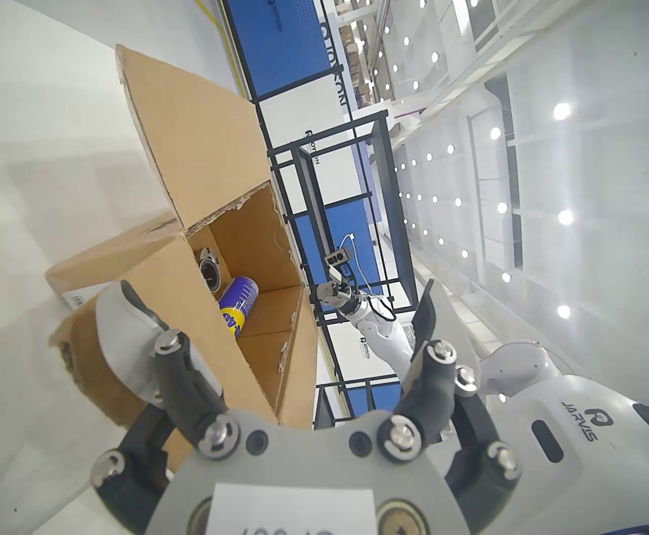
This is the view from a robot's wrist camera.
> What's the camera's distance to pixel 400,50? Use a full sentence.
The distance from the camera to pixel 400,50 is 5.3 m.
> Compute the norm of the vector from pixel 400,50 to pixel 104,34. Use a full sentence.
The segment joining pixel 400,50 and pixel 104,34 has a length of 6.6 m.
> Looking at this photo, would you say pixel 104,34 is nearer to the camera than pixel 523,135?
yes
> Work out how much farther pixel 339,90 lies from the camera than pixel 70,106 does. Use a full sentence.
The distance from the camera to pixel 339,90 minus the distance to pixel 70,106 comes out to 2.4 m.
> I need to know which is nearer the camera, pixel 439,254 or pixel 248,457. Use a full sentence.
Looking at pixel 439,254 and pixel 248,457, the camera sits closer to pixel 248,457.
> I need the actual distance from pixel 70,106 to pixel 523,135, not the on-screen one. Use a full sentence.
Taking depth into account, pixel 70,106 and pixel 523,135 are 5.5 m apart.
